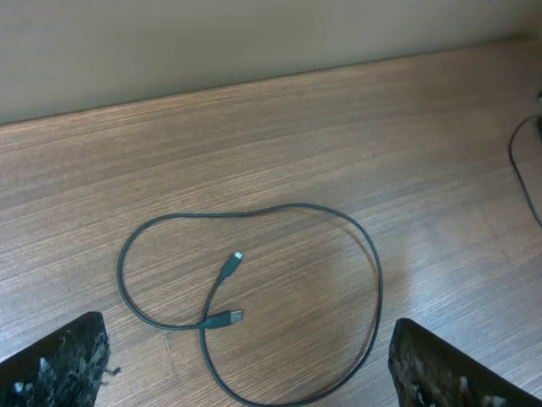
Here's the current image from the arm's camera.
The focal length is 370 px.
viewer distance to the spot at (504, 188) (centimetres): 59.7
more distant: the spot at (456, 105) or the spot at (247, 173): spot at (456, 105)
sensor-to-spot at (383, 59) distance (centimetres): 64.6
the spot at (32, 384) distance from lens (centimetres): 6.2
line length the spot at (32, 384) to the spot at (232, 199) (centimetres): 38.5
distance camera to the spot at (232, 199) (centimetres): 44.6
